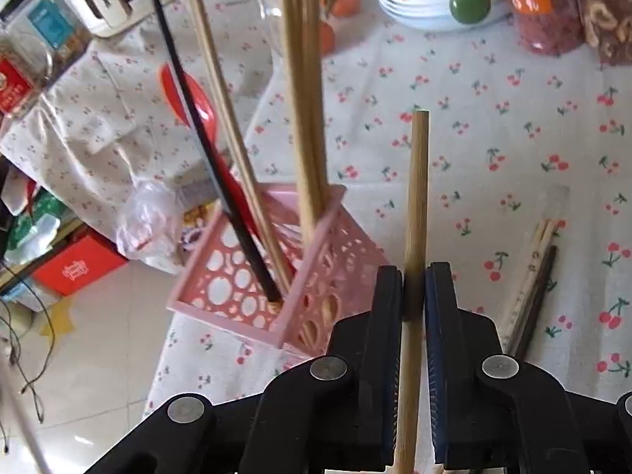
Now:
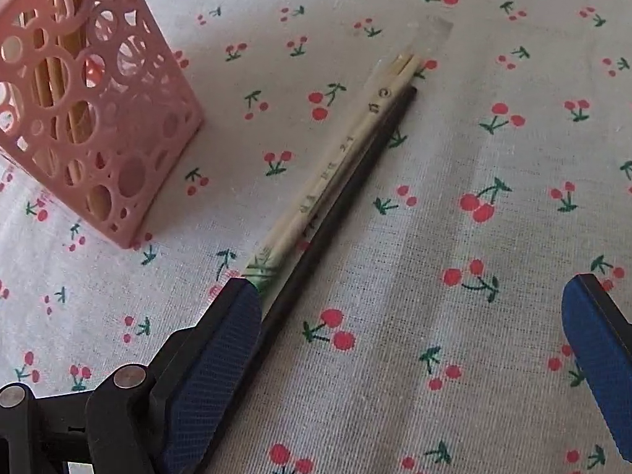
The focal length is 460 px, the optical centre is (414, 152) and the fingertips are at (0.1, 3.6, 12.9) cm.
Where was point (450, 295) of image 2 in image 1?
[602, 378]
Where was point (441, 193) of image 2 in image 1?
[586, 316]
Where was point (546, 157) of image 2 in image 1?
out of view
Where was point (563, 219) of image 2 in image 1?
out of view
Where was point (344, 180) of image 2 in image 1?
[524, 321]
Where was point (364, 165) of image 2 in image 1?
[534, 308]
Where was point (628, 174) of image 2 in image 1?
out of view
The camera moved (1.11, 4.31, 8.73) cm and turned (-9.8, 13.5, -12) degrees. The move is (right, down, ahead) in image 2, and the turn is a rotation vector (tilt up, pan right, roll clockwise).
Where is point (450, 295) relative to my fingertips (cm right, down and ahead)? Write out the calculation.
Match in image 1: (602, 378)
Lens distortion: too large to triangulate
Depth by eye ≈ 13.5 cm
Right of the camera = (x − centre x) × depth ÷ focal length = (450 − 414) × 13.5 ÷ 460 = 1.1 cm
Down from the camera = (y − centre y) × depth ÷ focal length = (295 − 152) × 13.5 ÷ 460 = 4.2 cm
From the fingertips = (right, down, depth) − fingertips = (1.1, 4.2, 13.5) − (0.1, 3.6, 12.9) = (1.0, 0.6, 0.6) cm
Between the fingers? yes
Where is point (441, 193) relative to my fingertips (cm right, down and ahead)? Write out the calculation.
Match in image 1: (586, 316)
Lens distortion: too large to triangulate
Depth by eye ≈ 15.4 cm
Right of the camera = (x − centre x) × depth ÷ focal length = (441 − 414) × 15.4 ÷ 460 = 0.9 cm
Down from the camera = (y − centre y) × depth ÷ focal length = (193 − 152) × 15.4 ÷ 460 = 1.4 cm
From the fingertips = (right, down, depth) − fingertips = (0.9, 1.4, 15.4) − (0.1, 3.6, 12.9) = (0.8, -2.2, 2.5) cm
Between the fingers? no
